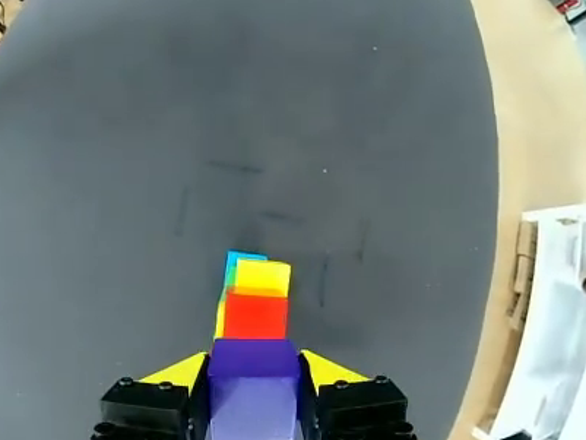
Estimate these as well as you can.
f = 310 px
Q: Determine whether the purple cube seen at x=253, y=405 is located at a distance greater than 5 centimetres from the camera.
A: Yes.
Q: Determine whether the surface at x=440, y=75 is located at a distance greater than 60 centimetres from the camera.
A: No.
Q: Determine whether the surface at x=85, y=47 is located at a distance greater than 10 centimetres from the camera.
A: Yes.
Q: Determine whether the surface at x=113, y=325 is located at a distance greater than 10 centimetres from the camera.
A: Yes.
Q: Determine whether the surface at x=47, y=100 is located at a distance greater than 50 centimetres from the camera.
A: No.
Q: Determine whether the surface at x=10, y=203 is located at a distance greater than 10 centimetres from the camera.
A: Yes.
